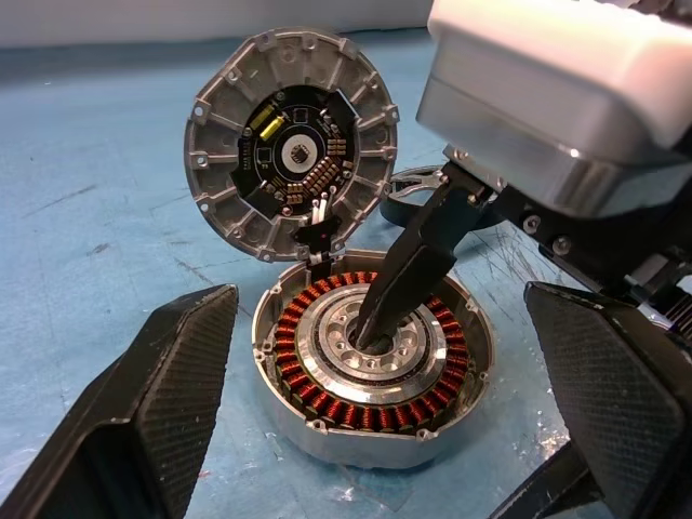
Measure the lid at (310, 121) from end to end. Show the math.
Real size ~ 9.0 cm
Edge pixels: (218, 233), (364, 57)
Apparent size = sqrt((364 - 218)**2 + (233 - 57)**2) = 229 px
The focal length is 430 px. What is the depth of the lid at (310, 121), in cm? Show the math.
Depth = focal length * real size / apparent size = 430 * 9.0 / 229 = 16.9 cm
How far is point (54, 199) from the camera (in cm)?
25.8
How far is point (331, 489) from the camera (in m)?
0.153
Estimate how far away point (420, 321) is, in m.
0.178
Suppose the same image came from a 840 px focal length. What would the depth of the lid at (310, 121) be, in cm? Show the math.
Depth = focal length * real size / apparent size = 840 * 9.0 / 229 = 33.0 cm
